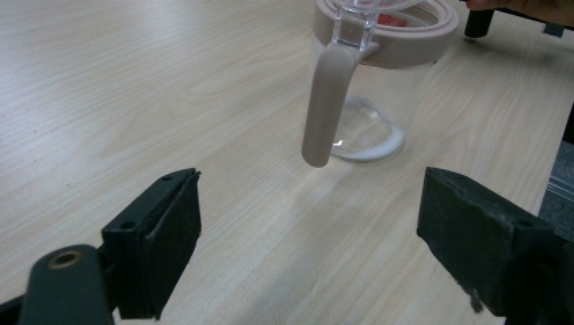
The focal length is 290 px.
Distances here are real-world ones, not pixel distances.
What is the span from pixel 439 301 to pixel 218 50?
0.288 meters

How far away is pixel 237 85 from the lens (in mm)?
266

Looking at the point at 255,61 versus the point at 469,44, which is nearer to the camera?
the point at 255,61

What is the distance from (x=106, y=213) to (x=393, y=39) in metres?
0.183

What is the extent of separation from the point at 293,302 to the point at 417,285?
67 mm

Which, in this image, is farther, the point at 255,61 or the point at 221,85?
the point at 255,61

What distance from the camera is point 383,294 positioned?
0.150m

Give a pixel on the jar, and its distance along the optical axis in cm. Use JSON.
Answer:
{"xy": [379, 88], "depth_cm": 16.6}

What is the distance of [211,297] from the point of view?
14.4 cm

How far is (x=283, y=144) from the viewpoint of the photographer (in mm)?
220

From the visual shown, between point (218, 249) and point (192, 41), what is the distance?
246 millimetres

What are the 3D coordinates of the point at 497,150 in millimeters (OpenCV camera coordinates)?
(164, -9, 228)

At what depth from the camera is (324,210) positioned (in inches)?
7.17

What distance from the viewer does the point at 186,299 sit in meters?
0.142

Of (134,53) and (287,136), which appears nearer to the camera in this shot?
(287,136)

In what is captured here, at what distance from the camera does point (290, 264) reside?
0.517 feet

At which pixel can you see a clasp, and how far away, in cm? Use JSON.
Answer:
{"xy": [351, 30], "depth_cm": 13.1}

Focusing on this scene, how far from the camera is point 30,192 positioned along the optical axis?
0.176m

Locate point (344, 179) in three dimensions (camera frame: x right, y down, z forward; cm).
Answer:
(3.9, 1.1, 20.0)
